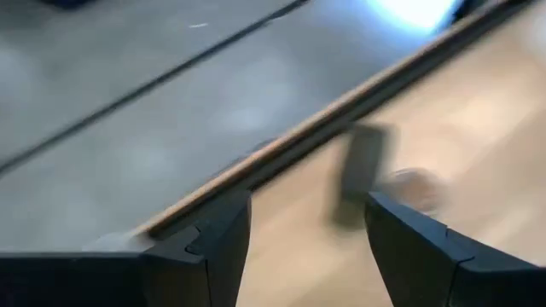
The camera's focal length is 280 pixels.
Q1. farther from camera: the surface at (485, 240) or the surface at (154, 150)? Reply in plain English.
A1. The surface at (154, 150), it's more distant.

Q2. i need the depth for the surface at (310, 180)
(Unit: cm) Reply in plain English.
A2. Close to 27.5 cm.

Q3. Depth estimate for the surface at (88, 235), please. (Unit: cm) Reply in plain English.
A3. I'd say 119.5 cm.

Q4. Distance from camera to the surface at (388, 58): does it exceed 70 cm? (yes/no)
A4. Yes

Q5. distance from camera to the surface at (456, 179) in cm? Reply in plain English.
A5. I'd estimate 25.8 cm.

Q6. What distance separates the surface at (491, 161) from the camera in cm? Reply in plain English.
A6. Roughly 26.3 cm.

